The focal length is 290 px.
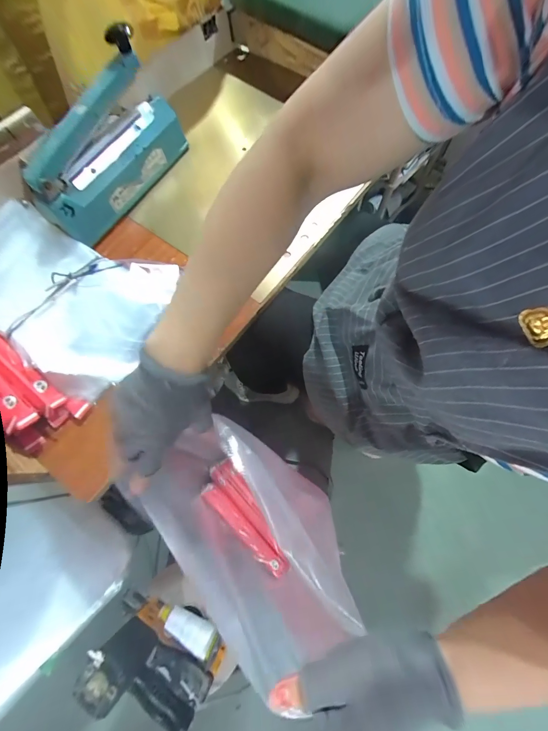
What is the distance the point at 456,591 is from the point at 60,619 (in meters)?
0.889

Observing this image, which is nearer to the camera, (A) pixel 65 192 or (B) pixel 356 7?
(A) pixel 65 192

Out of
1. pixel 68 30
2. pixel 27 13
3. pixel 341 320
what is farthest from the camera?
pixel 27 13

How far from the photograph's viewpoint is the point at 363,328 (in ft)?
1.271

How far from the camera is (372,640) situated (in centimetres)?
24.0

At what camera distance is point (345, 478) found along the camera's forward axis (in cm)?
89.1

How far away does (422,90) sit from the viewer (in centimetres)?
17.5

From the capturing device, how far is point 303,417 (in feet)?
3.024

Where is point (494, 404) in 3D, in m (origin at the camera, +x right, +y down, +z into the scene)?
(0.137, 0.024, 0.181)

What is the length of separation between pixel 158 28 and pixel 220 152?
0.214 metres

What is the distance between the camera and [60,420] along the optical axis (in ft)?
1.376

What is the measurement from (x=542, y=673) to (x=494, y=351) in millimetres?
239

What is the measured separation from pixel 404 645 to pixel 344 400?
0.263 m

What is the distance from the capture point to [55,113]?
85.9cm

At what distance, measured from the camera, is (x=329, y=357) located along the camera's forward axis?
43.1cm

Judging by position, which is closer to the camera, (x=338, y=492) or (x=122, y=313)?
(x=122, y=313)

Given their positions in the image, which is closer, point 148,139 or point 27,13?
point 148,139

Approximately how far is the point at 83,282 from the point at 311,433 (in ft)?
2.370

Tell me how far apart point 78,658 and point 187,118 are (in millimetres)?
1370

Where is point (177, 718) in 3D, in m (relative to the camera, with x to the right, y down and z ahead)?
(-0.151, 0.553, 0.456)

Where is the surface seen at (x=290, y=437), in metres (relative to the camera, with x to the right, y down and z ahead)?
(0.052, 0.227, 0.919)

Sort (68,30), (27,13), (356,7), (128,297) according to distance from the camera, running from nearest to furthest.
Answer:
(128,297) < (68,30) < (27,13) < (356,7)

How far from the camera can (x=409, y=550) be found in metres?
0.804
